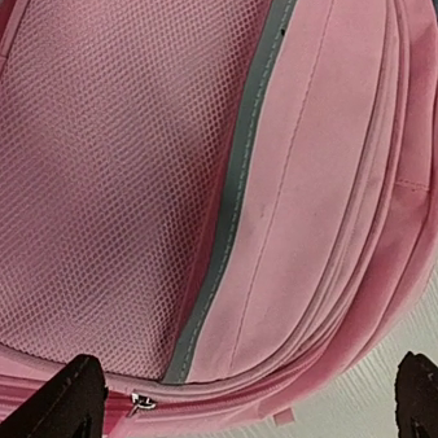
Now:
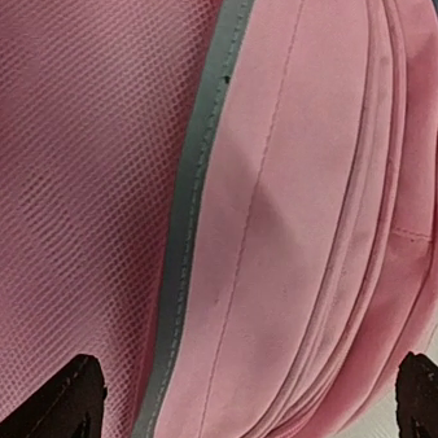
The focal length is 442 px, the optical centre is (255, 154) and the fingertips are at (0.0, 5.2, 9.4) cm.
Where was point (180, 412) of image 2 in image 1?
[220, 326]
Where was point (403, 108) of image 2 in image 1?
[407, 79]
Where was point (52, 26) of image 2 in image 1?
out of view
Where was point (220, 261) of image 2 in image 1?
[267, 180]
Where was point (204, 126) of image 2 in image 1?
[263, 66]
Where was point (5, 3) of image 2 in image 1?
out of view
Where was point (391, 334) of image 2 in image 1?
[396, 270]
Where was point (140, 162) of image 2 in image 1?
[203, 96]
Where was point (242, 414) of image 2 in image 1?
[273, 330]
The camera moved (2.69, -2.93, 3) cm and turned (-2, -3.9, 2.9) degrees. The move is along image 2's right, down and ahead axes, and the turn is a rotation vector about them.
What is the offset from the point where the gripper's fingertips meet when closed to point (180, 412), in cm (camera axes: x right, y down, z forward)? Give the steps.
Same point in image 1: (220, 326)
Lens distortion: too large to triangulate
Depth by eye ≈ 13.2 cm
Right of the camera ≈ -2.6 cm
Down from the camera ≈ 8.8 cm
From the fingertips = (right, down, depth) − fingertips = (-2.6, 8.8, 13.2) − (0.0, 5.2, 9.4) = (-2.6, 3.6, 3.8) cm
If I closed now, would that point be between the fingertips? no
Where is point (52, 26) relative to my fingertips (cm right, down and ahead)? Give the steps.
Same point in image 1: out of view, so can't triangulate
Depth by eye ≈ 11.6 cm
Right of the camera ≈ -5.9 cm
Down from the camera ≈ -3.7 cm
From the fingertips = (right, down, depth) − fingertips = (-5.9, -3.7, 11.6) − (0.0, 5.2, 9.4) = (-5.9, -8.9, 2.2) cm
If I closed now, would that point be between the fingertips? no
